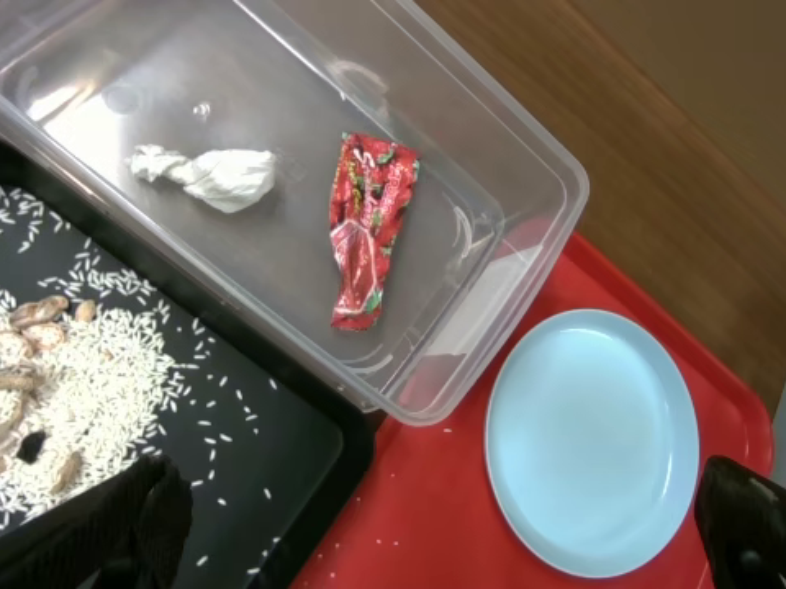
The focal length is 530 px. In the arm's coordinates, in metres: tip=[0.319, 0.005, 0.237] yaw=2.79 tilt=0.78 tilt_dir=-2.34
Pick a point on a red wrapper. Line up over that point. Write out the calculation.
Red wrapper: at (379, 166)
Spot straight below the gripper: (286, 442)
Error right in the picture ≈ 0.046 m
Error up in the picture ≈ 0.182 m
Picture right, in the arm's axes = (cos(yaw), sin(yaw)) = (cos(2.79), sin(2.79)) = (-0.939, 0.344)
Picture up, in the arm's axes = (-sin(yaw), cos(yaw)) = (-0.344, -0.939)
Move = error right × picture right + error up × picture up = 0.046 × (-0.939, 0.344) + 0.182 × (-0.344, -0.939) = (-0.106, -0.155) m
Goal = tip + move = (0.319, 0.005) + (-0.106, -0.155) = (0.213, -0.150) m
Distance to move = √((-0.106)² + (-0.155)²) = 0.188 m
Lined up already (within 0.02 m)? 0.188 ≥ 0.02, so no
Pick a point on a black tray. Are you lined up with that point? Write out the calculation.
Black tray: at (305, 457)
Spot straight below the gripper: (286, 442)
Error right in the picture ≈ 0.012 m
Error up in the picture ≈ -0.009 m
Picture right, in the arm's axes = (cos(yaw), sin(yaw)) = (cos(2.79), sin(2.79)) = (-0.939, 0.344)
Picture up, in the arm's axes = (-sin(yaw), cos(yaw)) = (-0.344, -0.939)
Move = error right × picture right + error up × picture up = 0.012 × (-0.939, 0.344) + (-0.009) × (-0.344, -0.939) = (-0.008, 0.013) m
Goal = tip + move = (0.319, 0.005) + (-0.008, 0.013) = (0.311, 0.018) m
Distance to move = √((-0.008)² + 0.013²) = 0.015 m
Lined up (within 0.02 m)? 0.015 < 0.02, so yes
